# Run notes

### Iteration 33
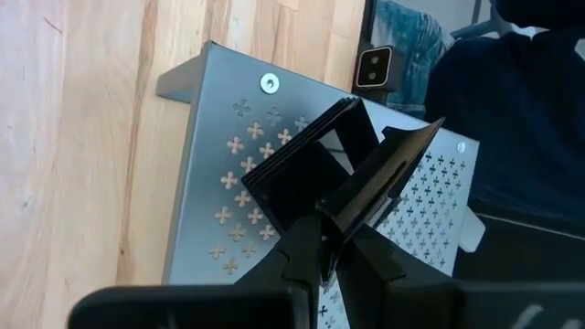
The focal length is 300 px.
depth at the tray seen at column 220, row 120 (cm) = 12.8
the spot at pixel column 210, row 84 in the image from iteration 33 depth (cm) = 12.3
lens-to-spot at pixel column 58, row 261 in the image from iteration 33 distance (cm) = 23.0

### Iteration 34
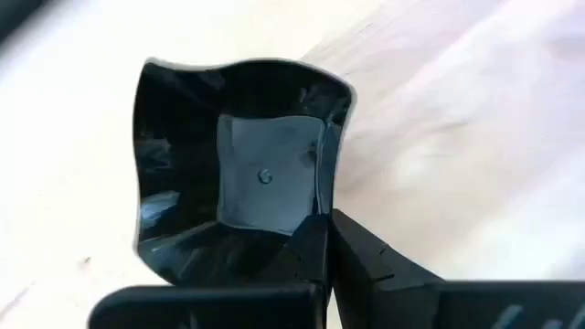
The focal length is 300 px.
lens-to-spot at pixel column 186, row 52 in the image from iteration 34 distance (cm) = 15.9
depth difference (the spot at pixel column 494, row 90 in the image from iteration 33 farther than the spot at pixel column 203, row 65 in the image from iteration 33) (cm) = 41.9
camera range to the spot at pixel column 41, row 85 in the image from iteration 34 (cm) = 16.5
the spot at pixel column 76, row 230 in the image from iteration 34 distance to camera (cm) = 17.4
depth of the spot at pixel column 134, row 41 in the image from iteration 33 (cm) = 23.5
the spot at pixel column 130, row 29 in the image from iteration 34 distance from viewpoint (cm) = 15.9
